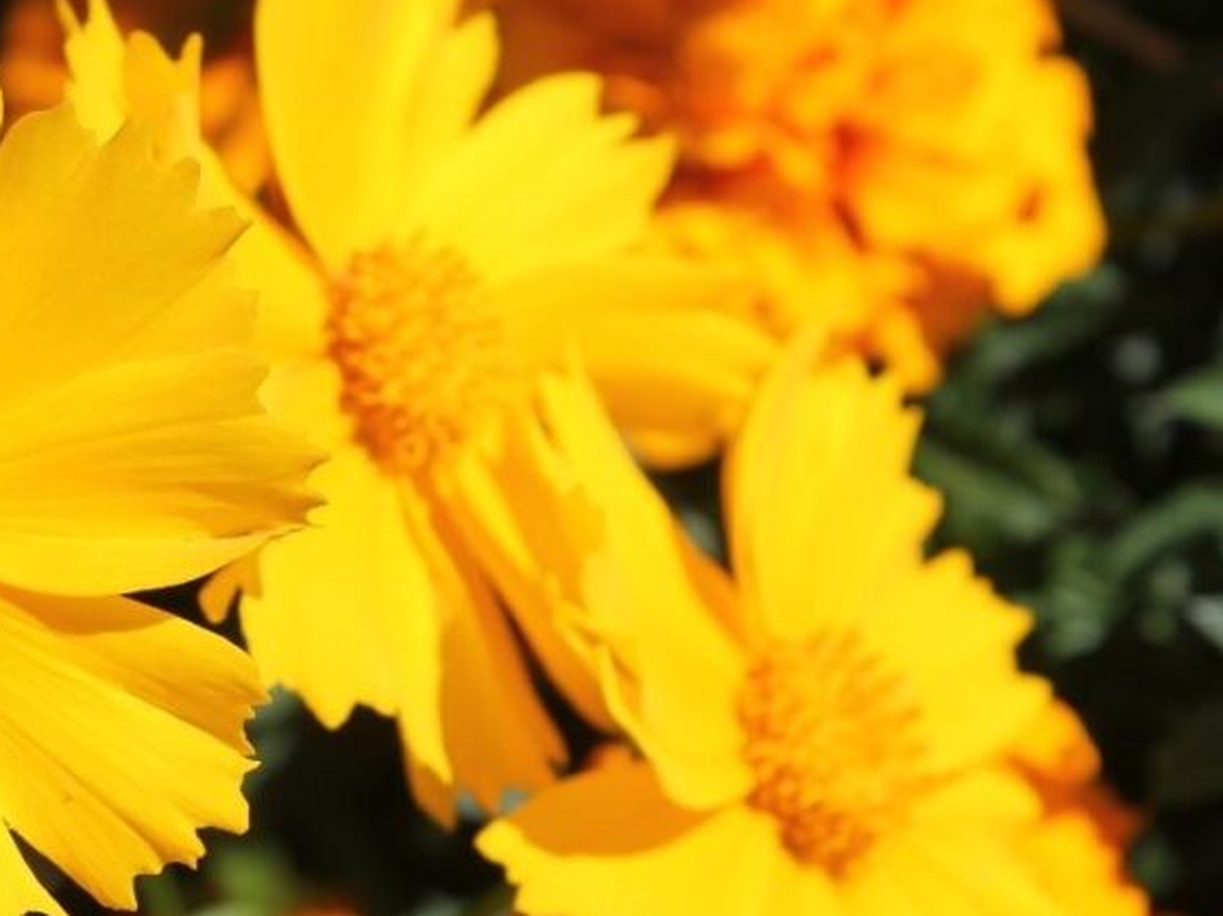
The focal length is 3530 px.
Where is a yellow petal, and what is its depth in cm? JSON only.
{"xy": [652, 613], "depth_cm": 19.9}
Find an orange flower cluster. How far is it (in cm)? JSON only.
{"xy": [820, 73], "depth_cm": 23.1}
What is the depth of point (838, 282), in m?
0.23
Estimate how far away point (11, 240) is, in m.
0.17
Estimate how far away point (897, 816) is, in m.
0.21
